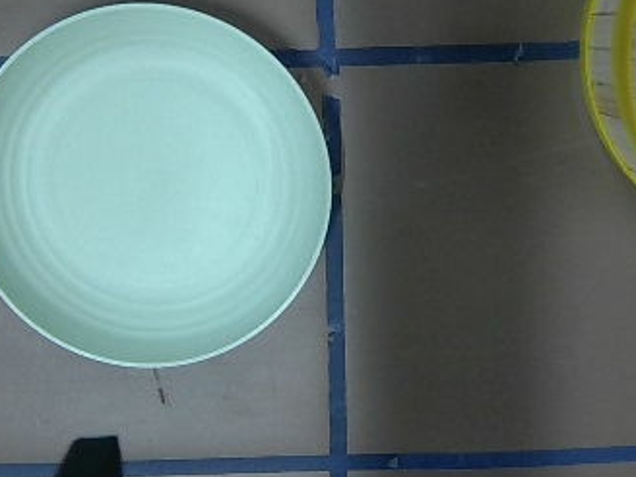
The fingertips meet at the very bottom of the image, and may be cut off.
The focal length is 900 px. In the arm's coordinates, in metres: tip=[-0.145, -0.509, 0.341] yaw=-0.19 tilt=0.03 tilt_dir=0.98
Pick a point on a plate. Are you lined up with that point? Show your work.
Plate: at (146, 189)
Spot straight below the gripper: (341, 184)
Offset right in the image ≈ -0.109 m
Offset up in the image ≈ 0.001 m
Image right, in the arm's axes = (cos(yaw), sin(yaw)) = (cos(-0.19), sin(-0.19)) = (0.982, -0.189)
Image up, in the arm's axes = (-sin(yaw), cos(yaw)) = (0.189, 0.982)
Move = offset right × image right + offset up × image up = -0.109 × (0.982, -0.189) + 0.001 × (0.189, 0.982) = (-0.107, 0.022) m
New position = tip + move = (-0.145, -0.509) + (-0.107, 0.022) = (-0.252, -0.487) m
Distance to move = √((-0.107)² + 0.022²) = 0.109 m
Lined up (within 0.02 m)? 0.109 ≥ 0.02, so no
